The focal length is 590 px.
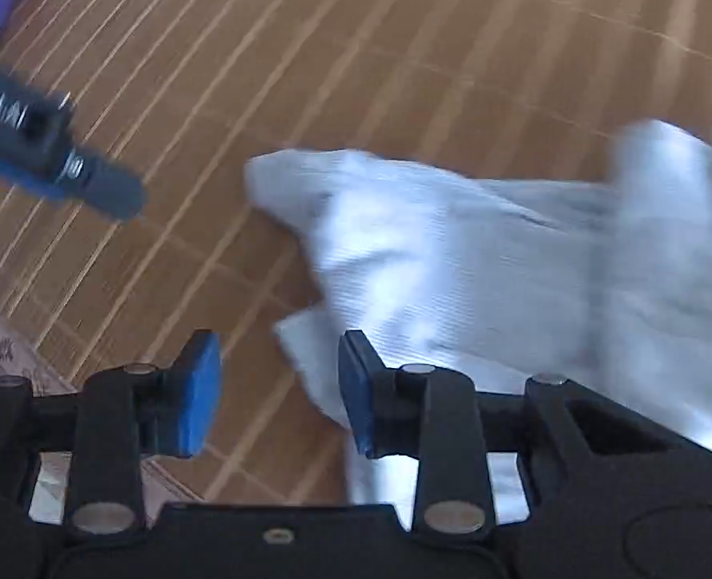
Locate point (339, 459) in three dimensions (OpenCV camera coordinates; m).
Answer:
(-0.004, 0.053, 0.181)

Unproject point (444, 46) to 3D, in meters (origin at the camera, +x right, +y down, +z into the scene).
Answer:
(0.036, -0.091, 0.211)

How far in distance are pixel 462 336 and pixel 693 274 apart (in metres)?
0.08

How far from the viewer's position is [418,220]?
192mm

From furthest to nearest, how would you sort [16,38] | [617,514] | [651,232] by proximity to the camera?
[16,38], [651,232], [617,514]

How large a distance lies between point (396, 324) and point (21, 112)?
12.5 centimetres

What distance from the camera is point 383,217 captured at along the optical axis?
0.19m

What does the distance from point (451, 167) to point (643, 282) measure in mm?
74

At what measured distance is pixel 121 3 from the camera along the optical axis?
263mm

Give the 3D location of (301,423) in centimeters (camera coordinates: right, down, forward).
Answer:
(-1.7, 4.3, 18.8)

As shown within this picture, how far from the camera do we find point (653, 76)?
0.19 m

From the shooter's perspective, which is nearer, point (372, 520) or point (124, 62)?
point (372, 520)

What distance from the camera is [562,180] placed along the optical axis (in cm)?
18.6

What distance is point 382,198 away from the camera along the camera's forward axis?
0.19 metres

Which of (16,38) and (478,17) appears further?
(16,38)

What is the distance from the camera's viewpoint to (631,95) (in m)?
0.19

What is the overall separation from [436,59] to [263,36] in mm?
75

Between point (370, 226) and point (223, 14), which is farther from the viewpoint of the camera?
point (223, 14)

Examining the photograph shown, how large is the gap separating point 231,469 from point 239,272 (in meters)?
0.07

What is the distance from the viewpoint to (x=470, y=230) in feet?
0.62

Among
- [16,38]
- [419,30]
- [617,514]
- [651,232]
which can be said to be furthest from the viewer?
[16,38]

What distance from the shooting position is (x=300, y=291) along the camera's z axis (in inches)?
7.96

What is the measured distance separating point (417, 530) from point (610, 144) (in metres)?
0.17
